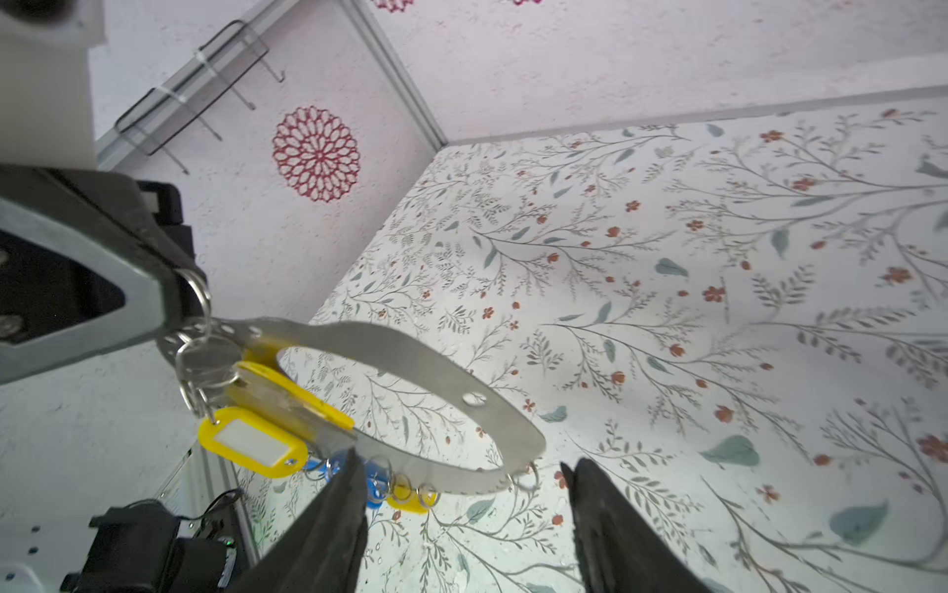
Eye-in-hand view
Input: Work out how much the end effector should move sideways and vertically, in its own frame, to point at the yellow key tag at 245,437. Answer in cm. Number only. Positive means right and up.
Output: (-9.4, -2.8)
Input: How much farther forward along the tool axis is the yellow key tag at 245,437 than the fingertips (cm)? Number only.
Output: 3.8
